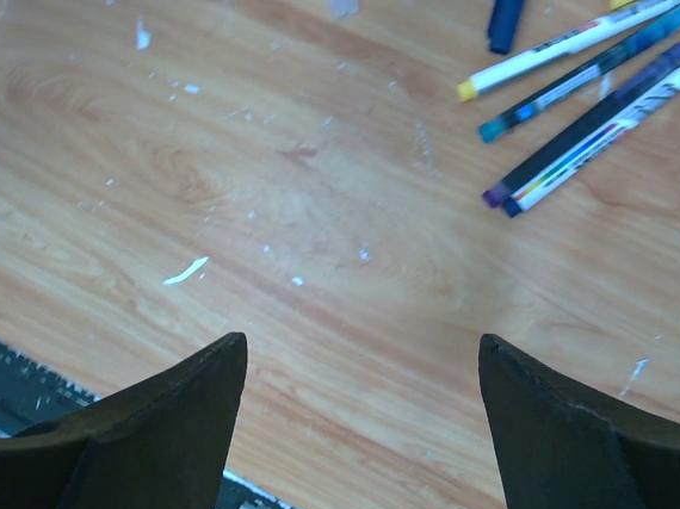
Lateral avoidance of the teal pen @ column 595, row 66: which direction should the gripper move?
Answer:
left
Relative position in the image: is the teal pen @ column 595, row 66 right or left of the yellow cap @ column 468, row 92?
Answer:
right
Does a forward move of 6.5 centimeters take the gripper's fingertips past the yellow cap @ column 468, row 92? Return a boolean.
Answer:
false
